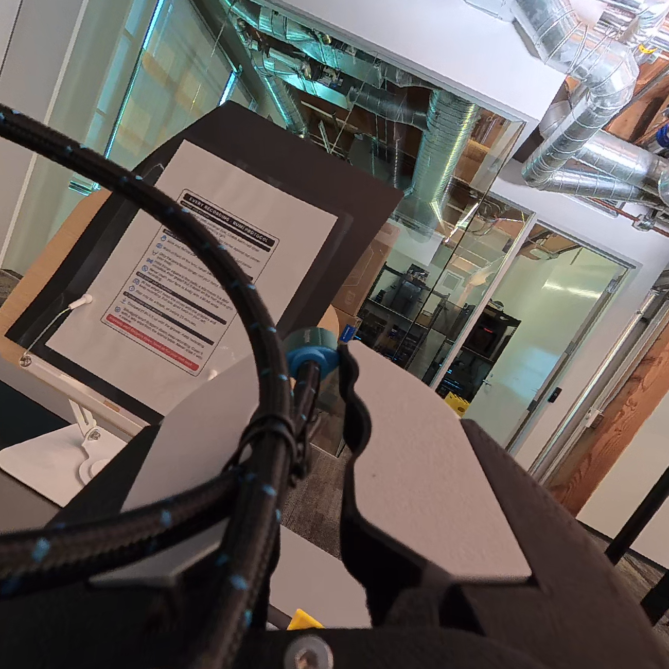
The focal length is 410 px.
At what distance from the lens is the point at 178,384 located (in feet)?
1.410

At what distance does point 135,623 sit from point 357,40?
3214 mm

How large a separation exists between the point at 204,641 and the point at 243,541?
0.014 metres

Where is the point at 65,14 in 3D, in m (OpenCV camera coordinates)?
(-1.711, -1.995, 2.764)

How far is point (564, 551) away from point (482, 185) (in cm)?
396.6

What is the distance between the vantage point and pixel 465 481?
7.9cm

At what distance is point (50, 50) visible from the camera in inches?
109.72

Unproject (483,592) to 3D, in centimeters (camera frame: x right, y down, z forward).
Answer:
(2.2, 3.9, 5.9)

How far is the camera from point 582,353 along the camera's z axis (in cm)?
383.2

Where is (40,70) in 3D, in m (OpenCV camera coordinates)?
(-1.927, -1.689, 2.803)

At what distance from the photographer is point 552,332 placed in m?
4.270

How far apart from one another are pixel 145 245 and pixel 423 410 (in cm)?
45.4

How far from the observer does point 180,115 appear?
4836 millimetres

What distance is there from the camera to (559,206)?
379.1 centimetres

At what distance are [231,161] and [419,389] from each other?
459 millimetres

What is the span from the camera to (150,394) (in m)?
0.424

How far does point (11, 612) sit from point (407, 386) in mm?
88

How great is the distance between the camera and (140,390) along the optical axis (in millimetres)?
424
